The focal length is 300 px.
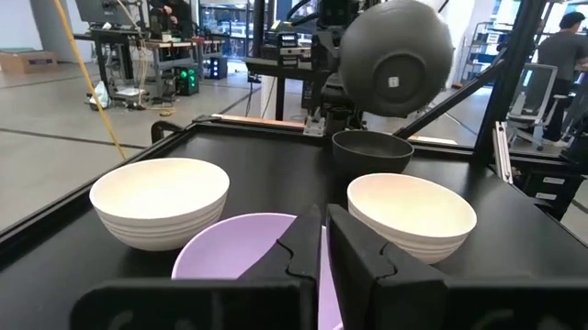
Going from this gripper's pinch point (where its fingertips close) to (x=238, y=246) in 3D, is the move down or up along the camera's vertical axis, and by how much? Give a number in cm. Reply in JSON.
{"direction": "down", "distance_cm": 6.3}

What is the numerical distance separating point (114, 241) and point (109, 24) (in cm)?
463.1

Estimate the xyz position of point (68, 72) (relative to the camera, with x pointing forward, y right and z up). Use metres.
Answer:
(5.323, -4.124, 1.719)

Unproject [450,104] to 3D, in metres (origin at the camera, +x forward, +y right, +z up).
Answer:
(0.715, 0.373, 0.152)

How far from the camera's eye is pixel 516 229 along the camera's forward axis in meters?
0.46

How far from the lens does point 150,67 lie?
14.228 ft

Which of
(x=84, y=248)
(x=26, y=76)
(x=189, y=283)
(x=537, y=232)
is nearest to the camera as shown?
(x=189, y=283)

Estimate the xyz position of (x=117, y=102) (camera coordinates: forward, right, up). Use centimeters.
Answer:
(413.9, -251.4, 92.0)

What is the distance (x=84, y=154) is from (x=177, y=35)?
8.616 ft

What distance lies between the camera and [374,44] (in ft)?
1.26

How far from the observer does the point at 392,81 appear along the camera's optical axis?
39.7cm

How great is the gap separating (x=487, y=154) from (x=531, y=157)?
0.375 ft

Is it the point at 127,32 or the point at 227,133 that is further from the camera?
the point at 127,32

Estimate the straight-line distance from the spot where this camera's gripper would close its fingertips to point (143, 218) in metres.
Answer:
0.25

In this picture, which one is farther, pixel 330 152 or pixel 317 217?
pixel 330 152

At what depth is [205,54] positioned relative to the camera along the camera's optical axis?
5.18 m

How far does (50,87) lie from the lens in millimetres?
4668

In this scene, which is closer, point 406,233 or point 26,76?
point 406,233

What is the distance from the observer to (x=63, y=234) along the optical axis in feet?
1.22

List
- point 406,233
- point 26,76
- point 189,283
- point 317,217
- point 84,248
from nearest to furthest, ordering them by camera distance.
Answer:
point 189,283
point 317,217
point 406,233
point 84,248
point 26,76

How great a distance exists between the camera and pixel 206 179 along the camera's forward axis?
41.2 cm

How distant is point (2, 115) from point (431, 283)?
4730 mm

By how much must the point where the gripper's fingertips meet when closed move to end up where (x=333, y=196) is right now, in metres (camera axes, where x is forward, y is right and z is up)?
(0.403, 0.055, -0.031)

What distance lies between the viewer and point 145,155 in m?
0.58

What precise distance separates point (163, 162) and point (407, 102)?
0.35 meters

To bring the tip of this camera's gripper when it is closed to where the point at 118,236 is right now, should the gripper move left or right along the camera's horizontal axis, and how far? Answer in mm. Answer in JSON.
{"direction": "left", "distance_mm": 198}

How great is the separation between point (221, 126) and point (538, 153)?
823 millimetres
